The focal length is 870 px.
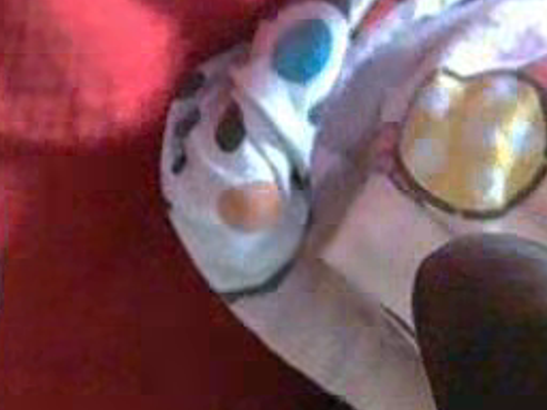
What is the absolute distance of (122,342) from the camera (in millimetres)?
409

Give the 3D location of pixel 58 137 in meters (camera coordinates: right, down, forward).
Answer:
(-0.077, -0.024, 0.298)

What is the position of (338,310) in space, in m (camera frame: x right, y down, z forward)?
(0.025, 0.043, 0.350)

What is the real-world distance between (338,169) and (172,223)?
0.275 ft

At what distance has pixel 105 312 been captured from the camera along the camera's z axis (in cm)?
39.0

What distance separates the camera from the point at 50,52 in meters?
0.261

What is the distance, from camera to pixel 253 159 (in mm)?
318

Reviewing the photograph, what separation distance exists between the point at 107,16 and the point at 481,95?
144mm

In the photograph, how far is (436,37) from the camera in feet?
1.128

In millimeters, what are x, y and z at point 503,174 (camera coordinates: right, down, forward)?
(80, -11, 317)

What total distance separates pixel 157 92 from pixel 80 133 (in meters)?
0.033

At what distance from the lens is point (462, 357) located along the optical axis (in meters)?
0.096

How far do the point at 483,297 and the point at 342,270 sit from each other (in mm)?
246

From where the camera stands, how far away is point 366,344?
356mm

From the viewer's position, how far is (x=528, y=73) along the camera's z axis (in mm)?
329

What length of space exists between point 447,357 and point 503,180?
0.742ft

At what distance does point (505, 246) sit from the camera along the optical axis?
0.328 feet

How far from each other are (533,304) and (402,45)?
10.32 inches
